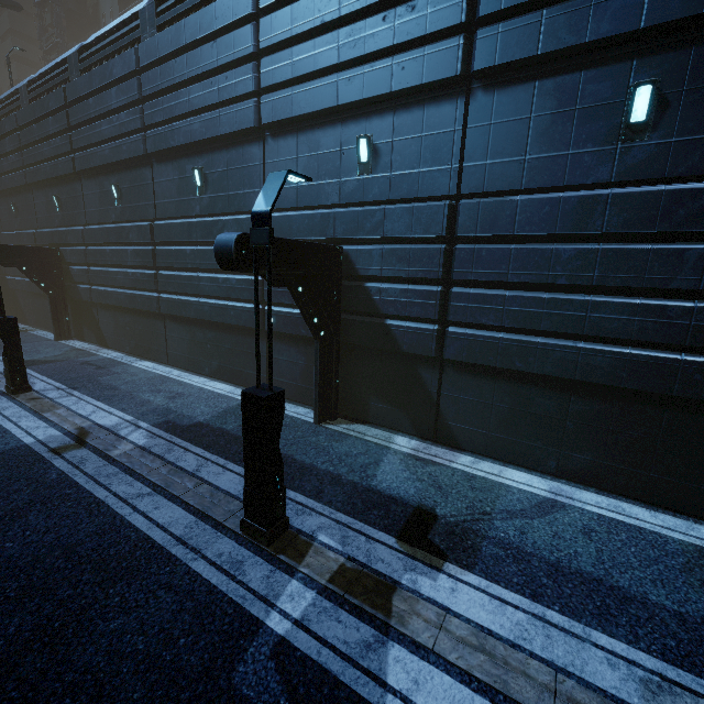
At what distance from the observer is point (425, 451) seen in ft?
28.8

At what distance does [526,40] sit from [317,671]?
409 inches

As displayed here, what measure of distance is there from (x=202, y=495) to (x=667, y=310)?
909 cm

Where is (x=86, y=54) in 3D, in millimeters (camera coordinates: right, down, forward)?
(-11373, -12739, 15070)

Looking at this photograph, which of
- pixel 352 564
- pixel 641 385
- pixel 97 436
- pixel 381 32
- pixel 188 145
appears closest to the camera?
pixel 352 564

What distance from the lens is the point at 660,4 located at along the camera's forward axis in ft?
18.4

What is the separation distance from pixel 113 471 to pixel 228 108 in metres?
10.6

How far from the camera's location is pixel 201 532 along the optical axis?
5.83 m

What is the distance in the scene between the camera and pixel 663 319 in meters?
6.22

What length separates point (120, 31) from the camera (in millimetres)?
13656

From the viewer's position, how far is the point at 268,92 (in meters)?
10.1

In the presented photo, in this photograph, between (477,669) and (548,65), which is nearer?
(477,669)

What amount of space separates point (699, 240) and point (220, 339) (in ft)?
42.8

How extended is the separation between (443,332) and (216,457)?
617cm

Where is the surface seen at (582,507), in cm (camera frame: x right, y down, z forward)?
(448, 302, 684)

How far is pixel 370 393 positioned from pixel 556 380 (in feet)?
15.2

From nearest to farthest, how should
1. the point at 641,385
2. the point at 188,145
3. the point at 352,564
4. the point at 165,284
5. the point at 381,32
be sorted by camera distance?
the point at 352,564
the point at 641,385
the point at 381,32
the point at 188,145
the point at 165,284

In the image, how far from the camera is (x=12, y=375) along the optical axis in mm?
11219

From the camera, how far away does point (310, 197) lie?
9.97 meters

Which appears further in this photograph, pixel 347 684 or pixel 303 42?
pixel 303 42

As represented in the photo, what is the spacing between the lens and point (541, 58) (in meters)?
6.56

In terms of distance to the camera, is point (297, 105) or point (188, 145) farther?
point (188, 145)

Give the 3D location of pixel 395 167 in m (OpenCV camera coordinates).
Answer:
(1.05, -4.47, 8.53)
